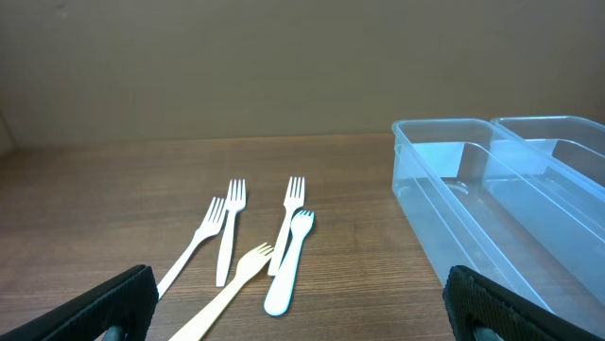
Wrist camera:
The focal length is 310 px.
sideways move to the white plastic fork at (209, 230): 0.12 m left
